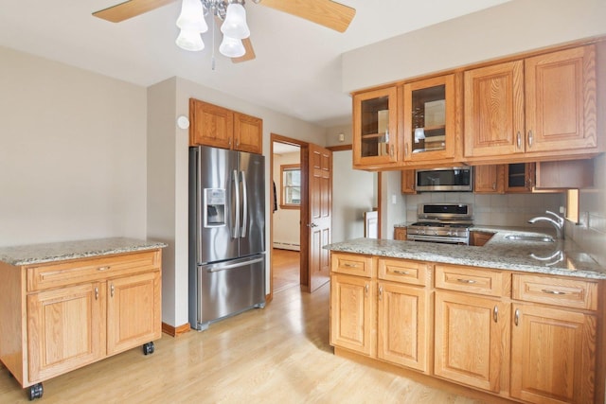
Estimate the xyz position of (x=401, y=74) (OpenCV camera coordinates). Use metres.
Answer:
(0.71, -0.92, 2.20)

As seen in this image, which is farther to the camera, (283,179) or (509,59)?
(283,179)

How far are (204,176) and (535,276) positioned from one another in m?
2.63

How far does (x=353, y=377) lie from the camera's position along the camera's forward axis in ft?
7.16

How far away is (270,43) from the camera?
7.30 ft

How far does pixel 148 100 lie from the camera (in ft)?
10.2

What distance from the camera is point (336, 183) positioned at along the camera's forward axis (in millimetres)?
5410

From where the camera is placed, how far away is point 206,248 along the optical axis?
2947 millimetres

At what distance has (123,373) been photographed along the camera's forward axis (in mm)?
2244

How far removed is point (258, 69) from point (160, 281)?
2.01 m

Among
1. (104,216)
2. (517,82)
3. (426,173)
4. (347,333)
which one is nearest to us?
(517,82)

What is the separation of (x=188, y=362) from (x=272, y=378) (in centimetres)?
70

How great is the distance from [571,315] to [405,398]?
1.05m

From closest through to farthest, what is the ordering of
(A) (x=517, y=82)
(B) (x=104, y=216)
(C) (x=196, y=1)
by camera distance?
1. (C) (x=196, y=1)
2. (A) (x=517, y=82)
3. (B) (x=104, y=216)

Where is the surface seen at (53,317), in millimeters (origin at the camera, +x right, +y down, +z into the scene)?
(-1634, 757, 2008)

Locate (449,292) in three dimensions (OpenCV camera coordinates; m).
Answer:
(0.93, 0.58, 1.95)

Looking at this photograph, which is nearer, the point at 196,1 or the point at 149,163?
the point at 196,1

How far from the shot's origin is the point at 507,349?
178cm

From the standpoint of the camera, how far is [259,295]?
351cm

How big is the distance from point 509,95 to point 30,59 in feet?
11.4

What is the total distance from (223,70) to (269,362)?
2469mm

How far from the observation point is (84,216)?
2721 millimetres

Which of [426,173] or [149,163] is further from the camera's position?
[426,173]
